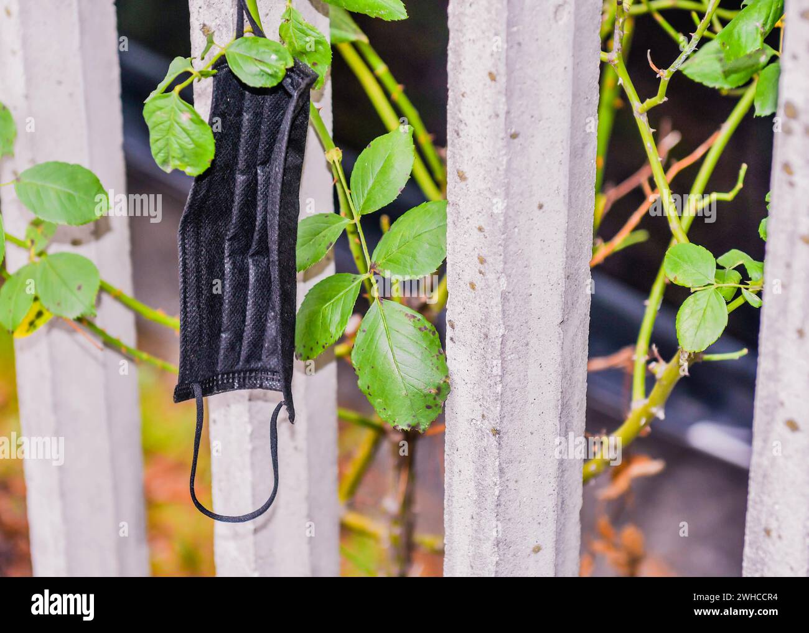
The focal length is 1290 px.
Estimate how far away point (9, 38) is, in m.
0.757
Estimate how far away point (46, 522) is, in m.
0.864
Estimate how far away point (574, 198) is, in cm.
63.9
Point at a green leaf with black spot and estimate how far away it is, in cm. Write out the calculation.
Position in the image: (401, 366)
Edges: (380, 301), (422, 431)
Apparent size = sqrt((422 - 380)**2 + (431 - 301)**2) = 137 px
Real size ~ 6.9 cm
Depth = focal length * real size / apparent size = 1290 * 6.9 / 137 = 65.0 cm
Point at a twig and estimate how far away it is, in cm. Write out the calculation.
Position in the image: (387, 115)
Edges: (343, 42), (437, 199)
Apparent size = sqrt((437 - 343)**2 + (199 - 42)**2) = 183 px
Real size ~ 11.2 cm
Depth = focal length * real size / apparent size = 1290 * 11.2 / 183 = 79.0 cm
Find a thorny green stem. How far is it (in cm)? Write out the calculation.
Position in the image: (654, 301)
Edges: (590, 479), (752, 84)
Apparent size = sqrt((752 - 590)**2 + (479 - 84)**2) = 427 px
Real size ~ 25.1 cm
Depth = focal length * real size / apparent size = 1290 * 25.1 / 427 = 75.8 cm
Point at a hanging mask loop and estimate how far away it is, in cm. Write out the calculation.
Position in the image: (271, 451)
Edges: (198, 383), (247, 520)
Apparent size = sqrt((247 - 198)**2 + (520 - 383)**2) = 145 px
Real size ~ 7.6 cm
Depth = focal length * real size / apparent size = 1290 * 7.6 / 145 = 67.6 cm
